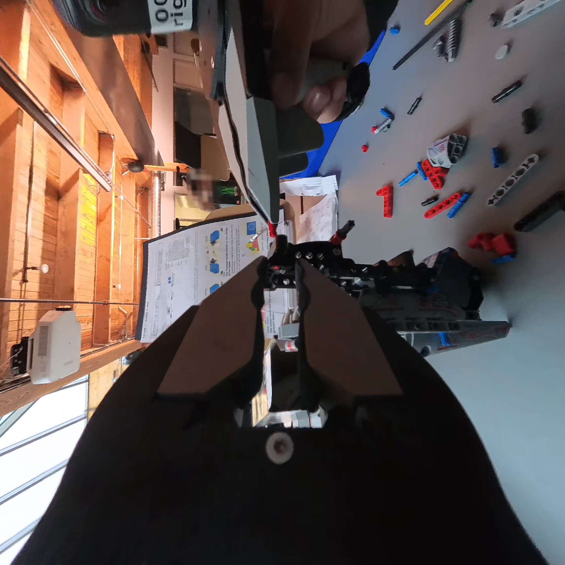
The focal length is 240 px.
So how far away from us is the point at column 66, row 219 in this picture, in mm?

~3874 millimeters

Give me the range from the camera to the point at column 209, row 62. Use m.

~0.163 meters

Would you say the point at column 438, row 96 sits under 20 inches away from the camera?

yes

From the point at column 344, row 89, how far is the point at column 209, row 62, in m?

~0.099 meters

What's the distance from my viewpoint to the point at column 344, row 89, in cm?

~18.1 centimeters

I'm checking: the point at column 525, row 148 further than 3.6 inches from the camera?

yes

